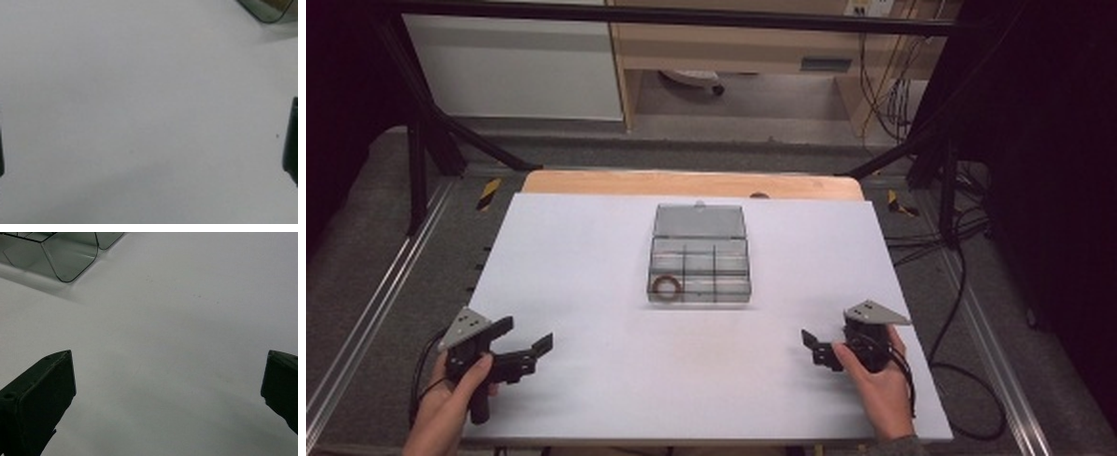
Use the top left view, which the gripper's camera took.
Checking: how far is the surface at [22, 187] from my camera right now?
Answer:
Approximately 13.8cm.
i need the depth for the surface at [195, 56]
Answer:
Approximately 22.4cm.
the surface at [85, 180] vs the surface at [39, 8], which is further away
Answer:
The surface at [39, 8].
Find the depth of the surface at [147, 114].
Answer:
Approximately 18.2cm.
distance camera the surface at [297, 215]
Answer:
Approximately 16.8cm.
